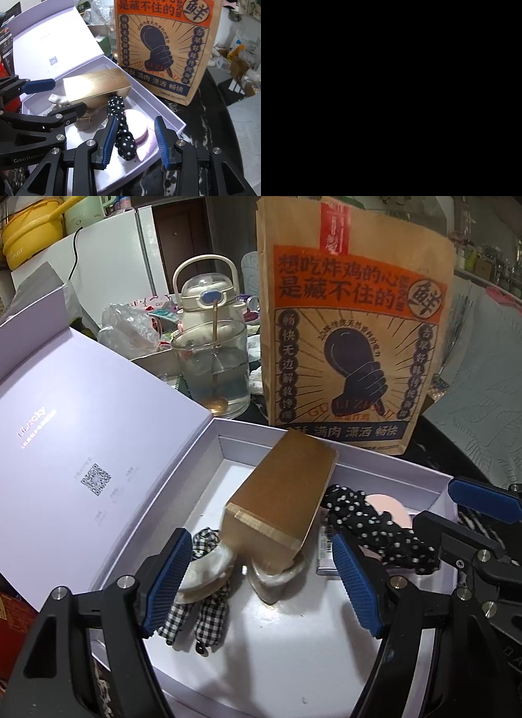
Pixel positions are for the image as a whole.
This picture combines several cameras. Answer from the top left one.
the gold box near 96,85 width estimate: 5.6 cm
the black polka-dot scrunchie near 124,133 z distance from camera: 13.5 cm
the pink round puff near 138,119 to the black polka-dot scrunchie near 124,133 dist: 4.0 cm
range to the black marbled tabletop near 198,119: 20.4 cm
